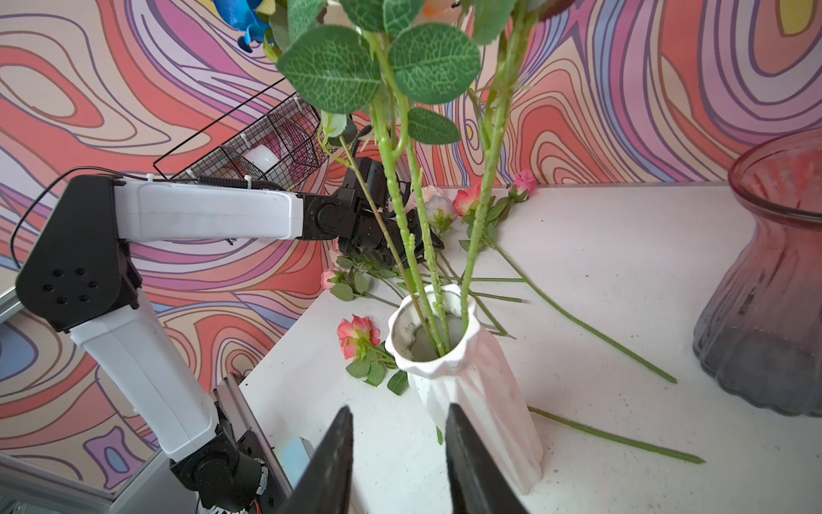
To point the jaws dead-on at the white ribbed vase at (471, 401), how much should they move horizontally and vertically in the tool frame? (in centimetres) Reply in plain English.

Aligning the claw with the white ribbed vase at (471, 401) in the end effector's frame takes 5.6cm to the right and 8.6cm down.

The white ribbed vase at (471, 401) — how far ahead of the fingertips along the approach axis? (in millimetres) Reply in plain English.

Only counting the approach direction, the white ribbed vase at (471, 401) is forward of the fingertip plane by 74mm.

